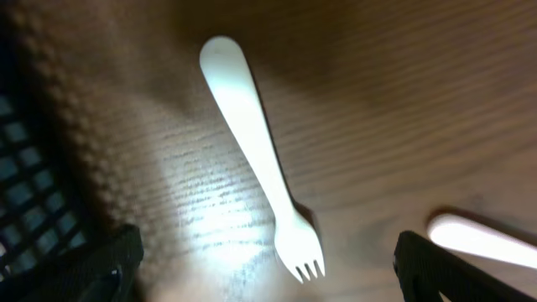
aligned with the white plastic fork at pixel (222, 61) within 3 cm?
Nope.
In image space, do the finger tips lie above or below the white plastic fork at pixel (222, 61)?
Below.
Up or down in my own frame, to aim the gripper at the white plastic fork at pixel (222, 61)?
Up.
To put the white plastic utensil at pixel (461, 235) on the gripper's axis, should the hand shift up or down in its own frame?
Down.
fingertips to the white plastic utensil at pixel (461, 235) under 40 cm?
Yep.
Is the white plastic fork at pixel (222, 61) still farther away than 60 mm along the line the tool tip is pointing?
Yep.
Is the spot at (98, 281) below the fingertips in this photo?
Yep.
